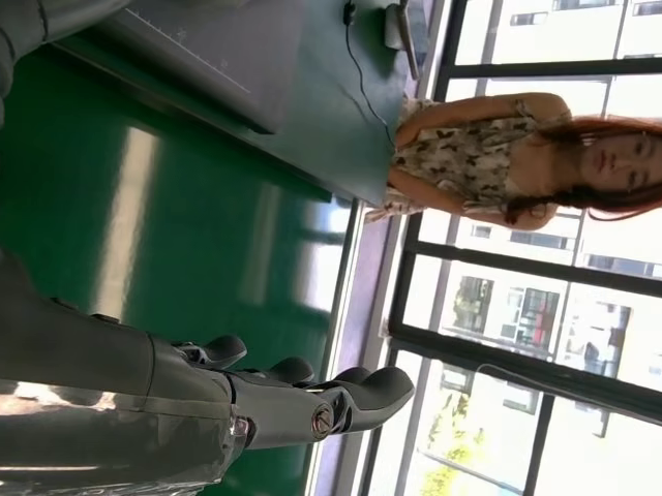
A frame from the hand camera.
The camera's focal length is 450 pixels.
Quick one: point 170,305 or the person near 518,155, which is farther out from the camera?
Out of the person near 518,155 and point 170,305, the one further from the camera is the person near 518,155.
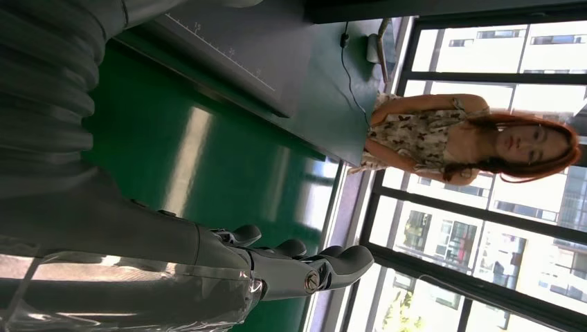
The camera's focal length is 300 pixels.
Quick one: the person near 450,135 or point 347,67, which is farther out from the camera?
Out of point 347,67 and the person near 450,135, the one further from the camera is the person near 450,135.
